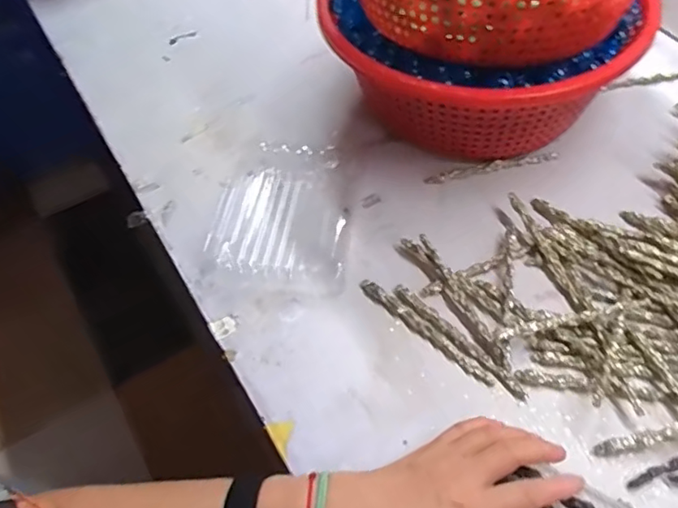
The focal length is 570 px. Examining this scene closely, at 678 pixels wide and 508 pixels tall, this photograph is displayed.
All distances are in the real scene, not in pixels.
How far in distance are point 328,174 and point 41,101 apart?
118.5cm

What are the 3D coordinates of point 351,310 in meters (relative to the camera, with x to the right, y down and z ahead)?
(0.012, 0.054, 0.546)

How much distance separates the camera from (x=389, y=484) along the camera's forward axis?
0.398 meters

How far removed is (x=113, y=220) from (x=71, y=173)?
0.508 feet

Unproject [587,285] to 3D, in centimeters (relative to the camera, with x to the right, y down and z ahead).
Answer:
(23.9, 3.0, 53.4)

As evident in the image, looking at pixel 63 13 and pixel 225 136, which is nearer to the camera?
pixel 225 136

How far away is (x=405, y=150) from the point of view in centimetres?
65.8

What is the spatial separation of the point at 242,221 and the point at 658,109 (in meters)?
0.514

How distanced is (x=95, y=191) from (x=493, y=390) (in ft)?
4.290

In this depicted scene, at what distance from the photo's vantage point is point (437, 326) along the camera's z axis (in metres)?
0.524

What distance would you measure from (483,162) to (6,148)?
4.271ft

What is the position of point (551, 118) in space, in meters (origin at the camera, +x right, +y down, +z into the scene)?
(0.218, -0.140, 0.573)

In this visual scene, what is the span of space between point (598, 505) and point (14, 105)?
158.7 centimetres

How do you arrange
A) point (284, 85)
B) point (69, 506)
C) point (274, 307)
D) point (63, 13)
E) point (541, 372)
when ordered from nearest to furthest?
point (69, 506)
point (541, 372)
point (274, 307)
point (284, 85)
point (63, 13)

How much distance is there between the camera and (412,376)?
502 millimetres

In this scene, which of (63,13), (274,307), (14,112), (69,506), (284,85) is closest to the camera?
(69,506)

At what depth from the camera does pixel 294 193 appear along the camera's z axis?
0.635 metres

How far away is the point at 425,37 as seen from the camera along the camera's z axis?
21.11 inches

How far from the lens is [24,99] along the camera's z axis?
1.512 m

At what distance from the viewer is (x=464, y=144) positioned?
1.974 ft

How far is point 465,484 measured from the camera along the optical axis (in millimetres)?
387

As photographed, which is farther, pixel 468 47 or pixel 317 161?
pixel 317 161

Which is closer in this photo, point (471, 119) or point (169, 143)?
point (471, 119)
